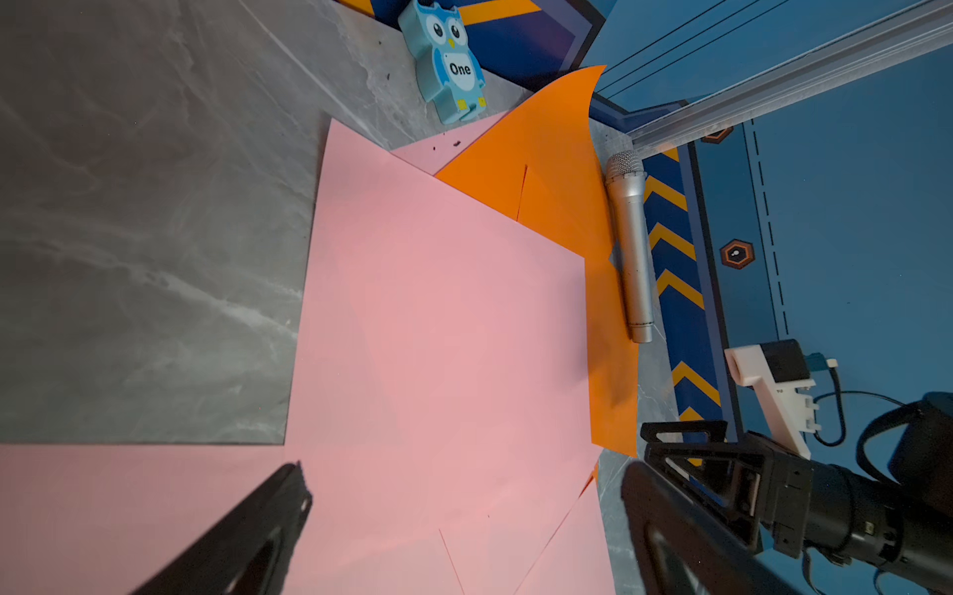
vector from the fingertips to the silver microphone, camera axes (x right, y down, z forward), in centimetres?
19.7, -19.7, 32.4

